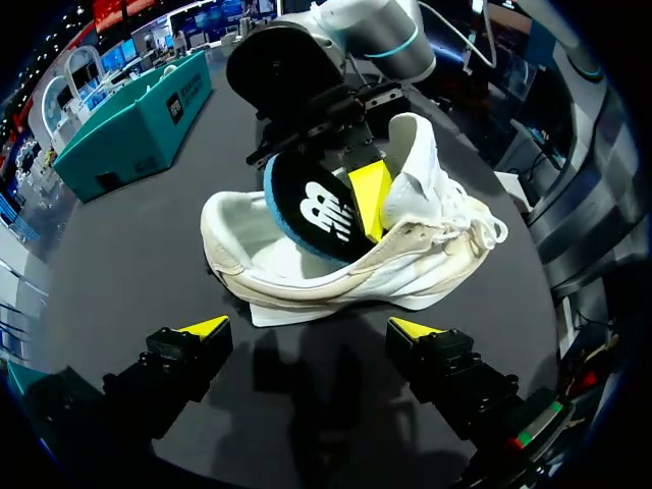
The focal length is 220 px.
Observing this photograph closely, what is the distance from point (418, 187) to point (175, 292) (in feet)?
0.80

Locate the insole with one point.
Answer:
(310,209)

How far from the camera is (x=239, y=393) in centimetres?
15.3

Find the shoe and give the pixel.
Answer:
[337, 271]

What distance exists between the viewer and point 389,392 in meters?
0.16

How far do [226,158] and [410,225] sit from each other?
0.968ft

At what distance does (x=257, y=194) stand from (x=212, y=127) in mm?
329

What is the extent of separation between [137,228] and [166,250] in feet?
0.28

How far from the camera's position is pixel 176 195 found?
0.26 meters

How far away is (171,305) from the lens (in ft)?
0.62

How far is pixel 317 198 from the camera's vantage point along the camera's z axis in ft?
0.42

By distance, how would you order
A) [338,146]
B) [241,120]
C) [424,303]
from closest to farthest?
[338,146] → [424,303] → [241,120]

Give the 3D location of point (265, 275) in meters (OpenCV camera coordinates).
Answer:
(-0.030, 0.019, 0.119)

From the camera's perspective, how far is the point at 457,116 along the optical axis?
6.658 ft

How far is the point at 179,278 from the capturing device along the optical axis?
20.5cm

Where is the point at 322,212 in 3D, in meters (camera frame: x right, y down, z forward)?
(0.003, -0.018, 0.125)

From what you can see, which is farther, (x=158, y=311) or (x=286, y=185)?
(x=158, y=311)

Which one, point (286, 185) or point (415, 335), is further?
point (286, 185)

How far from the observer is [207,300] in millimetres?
196
